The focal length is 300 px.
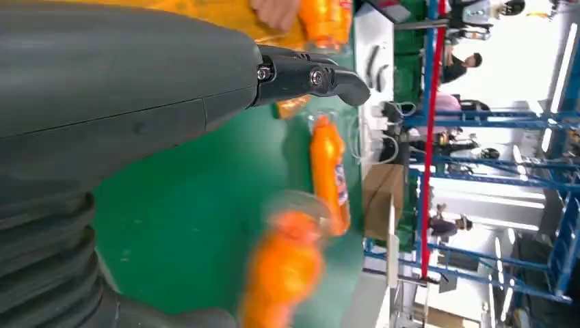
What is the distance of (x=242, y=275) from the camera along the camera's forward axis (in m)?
0.470

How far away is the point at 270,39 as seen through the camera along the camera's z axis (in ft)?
1.533

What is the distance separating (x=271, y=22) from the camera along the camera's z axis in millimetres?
454

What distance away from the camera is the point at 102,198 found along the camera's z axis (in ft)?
0.900

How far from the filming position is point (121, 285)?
298 millimetres

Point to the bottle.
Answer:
[330,174]

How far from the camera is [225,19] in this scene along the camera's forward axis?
381 millimetres
